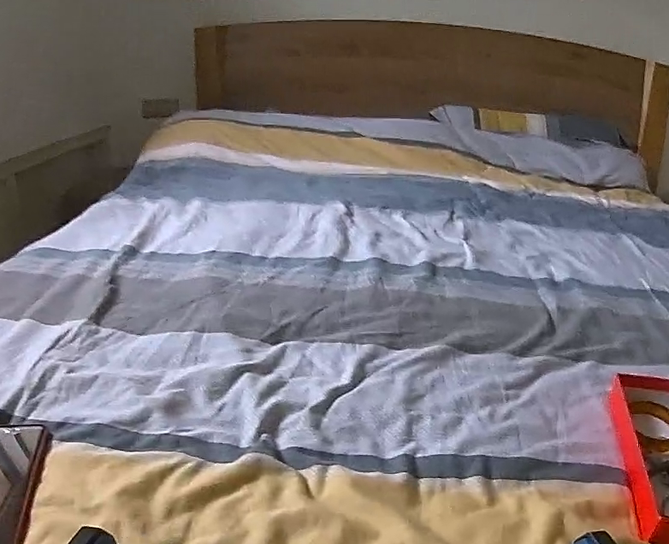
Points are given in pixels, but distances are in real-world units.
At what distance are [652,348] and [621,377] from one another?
16.1 centimetres

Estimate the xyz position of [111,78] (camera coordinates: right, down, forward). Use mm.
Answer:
(-945, -878, 2042)

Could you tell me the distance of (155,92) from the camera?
81.06 inches

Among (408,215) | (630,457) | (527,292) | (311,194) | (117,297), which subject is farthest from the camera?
(311,194)

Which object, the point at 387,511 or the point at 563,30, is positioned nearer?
the point at 387,511

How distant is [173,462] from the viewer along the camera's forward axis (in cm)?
40.8

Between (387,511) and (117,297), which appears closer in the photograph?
(387,511)

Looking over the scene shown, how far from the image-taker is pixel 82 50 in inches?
71.47

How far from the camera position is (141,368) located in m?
0.538

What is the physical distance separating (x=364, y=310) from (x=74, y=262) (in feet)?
1.663

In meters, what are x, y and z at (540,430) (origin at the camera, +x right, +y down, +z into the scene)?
(0.197, 0.145, 0.459)

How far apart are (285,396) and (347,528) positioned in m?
0.177

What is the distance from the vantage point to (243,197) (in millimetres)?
1190

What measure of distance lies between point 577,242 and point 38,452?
3.276 ft

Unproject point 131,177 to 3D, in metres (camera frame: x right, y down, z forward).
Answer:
(-0.558, -0.281, 1.384)

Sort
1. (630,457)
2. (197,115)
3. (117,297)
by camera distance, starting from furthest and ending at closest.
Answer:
(197,115) > (117,297) > (630,457)

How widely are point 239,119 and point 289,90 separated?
344mm

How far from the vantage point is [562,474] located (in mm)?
402

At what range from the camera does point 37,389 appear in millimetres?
485

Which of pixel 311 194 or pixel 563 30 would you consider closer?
pixel 311 194

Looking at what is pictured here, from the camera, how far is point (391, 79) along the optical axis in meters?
1.881

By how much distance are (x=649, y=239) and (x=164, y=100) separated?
6.070 feet

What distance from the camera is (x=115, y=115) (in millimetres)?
2108
